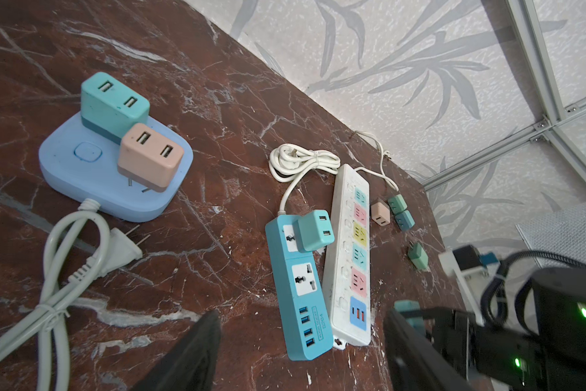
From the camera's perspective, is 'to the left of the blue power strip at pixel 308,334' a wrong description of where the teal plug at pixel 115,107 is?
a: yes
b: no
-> b: no
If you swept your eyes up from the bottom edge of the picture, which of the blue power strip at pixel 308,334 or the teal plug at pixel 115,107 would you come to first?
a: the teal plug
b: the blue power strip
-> b: the blue power strip
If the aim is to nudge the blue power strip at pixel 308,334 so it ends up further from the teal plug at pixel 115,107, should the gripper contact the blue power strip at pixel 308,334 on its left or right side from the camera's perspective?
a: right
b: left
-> b: left
